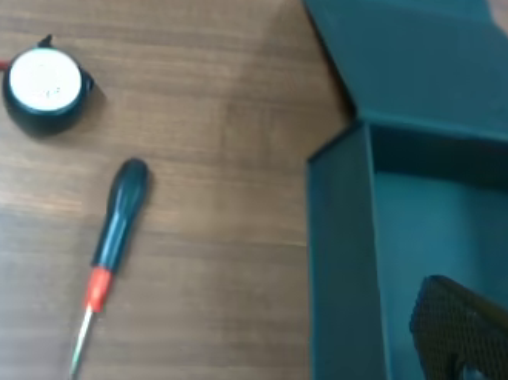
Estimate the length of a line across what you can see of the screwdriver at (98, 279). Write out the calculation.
Real size ≈ 13.2 cm
Endpoints: (69, 367), (138, 160)
Size in the image = √((138 - 69)² + (367 - 160)²) = 218 px
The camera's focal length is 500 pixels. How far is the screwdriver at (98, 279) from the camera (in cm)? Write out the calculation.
Distance = focal length · real size / size in the image = 500 · 13.2 / 218 = 30.3 cm
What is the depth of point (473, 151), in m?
0.34
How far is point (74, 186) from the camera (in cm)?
33.6
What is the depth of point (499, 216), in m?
0.39
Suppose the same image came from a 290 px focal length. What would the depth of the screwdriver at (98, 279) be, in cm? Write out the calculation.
Distance = focal length · real size / size in the image = 290 · 13.2 / 218 = 17.6 cm
